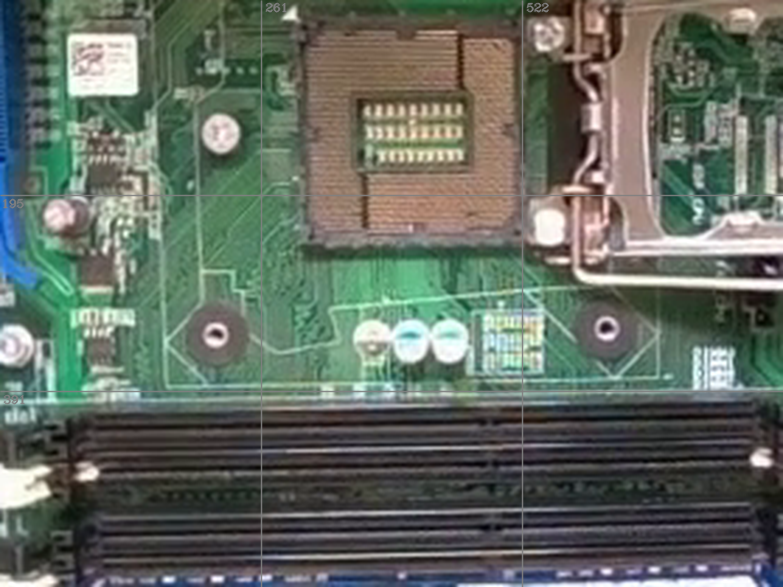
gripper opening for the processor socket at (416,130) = 4.0cm.
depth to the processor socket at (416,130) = 20.8cm.
